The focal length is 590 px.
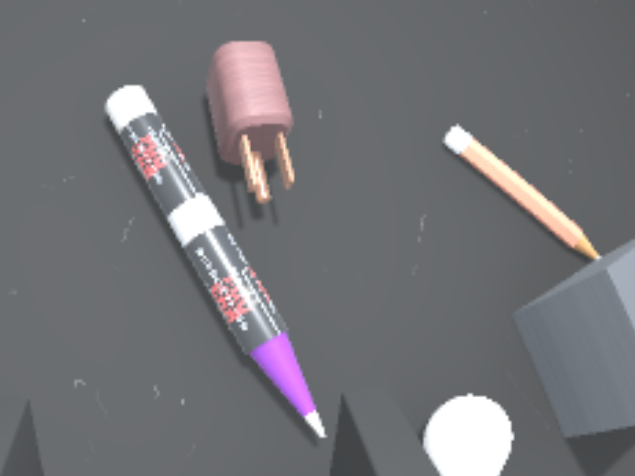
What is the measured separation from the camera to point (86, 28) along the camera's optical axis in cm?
21.5

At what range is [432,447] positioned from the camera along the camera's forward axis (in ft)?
0.60

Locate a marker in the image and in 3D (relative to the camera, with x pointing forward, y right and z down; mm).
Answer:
(210, 246), at (184, -34, 3)

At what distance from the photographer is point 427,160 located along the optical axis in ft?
0.80

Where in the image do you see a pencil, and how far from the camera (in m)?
(518, 191), 0.246 m

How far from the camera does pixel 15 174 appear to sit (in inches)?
7.27

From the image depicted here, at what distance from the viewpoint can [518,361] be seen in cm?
22.4

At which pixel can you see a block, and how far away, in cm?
(628,334), 17.9 cm

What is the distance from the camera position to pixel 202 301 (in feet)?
0.63

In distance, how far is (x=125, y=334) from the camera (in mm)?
179

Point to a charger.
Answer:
(251, 111)

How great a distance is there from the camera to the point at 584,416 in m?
0.21
